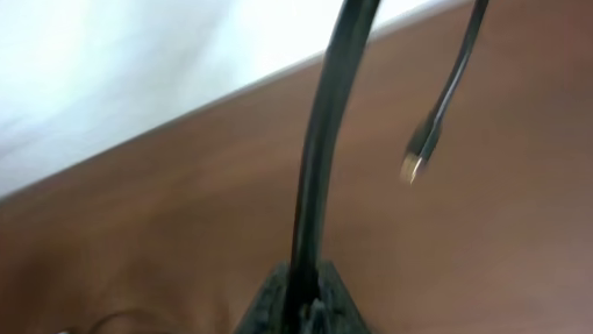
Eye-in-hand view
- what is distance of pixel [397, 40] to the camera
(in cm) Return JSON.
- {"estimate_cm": 53.3}
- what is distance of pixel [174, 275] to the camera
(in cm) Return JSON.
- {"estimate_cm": 61.3}
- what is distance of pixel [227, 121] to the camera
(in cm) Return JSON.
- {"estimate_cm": 63.5}
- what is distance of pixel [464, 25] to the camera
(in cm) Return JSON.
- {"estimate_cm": 49.5}
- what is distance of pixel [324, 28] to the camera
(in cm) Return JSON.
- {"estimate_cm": 50.7}
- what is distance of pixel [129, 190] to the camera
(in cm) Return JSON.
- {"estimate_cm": 70.1}
